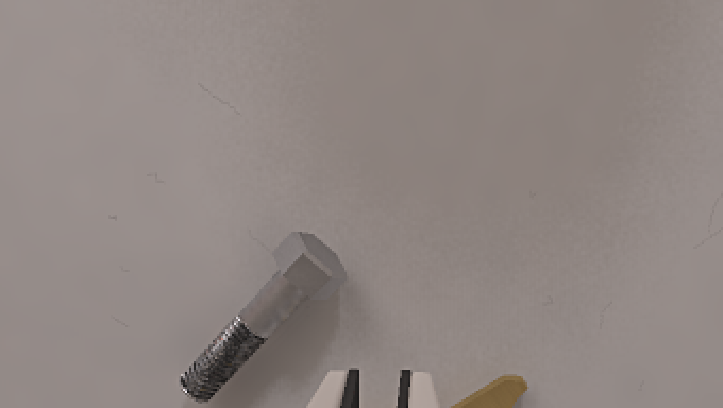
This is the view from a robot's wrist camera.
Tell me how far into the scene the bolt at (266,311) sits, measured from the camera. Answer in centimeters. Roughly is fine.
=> 18cm, roughly.
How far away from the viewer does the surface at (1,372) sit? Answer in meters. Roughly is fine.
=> Close to 0.20m.
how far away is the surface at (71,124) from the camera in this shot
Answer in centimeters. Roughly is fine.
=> Approximately 18cm.
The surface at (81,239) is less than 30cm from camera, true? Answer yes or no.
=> Yes.
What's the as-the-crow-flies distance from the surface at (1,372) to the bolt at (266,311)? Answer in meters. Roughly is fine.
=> Approximately 0.06m.
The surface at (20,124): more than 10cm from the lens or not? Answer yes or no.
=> Yes.
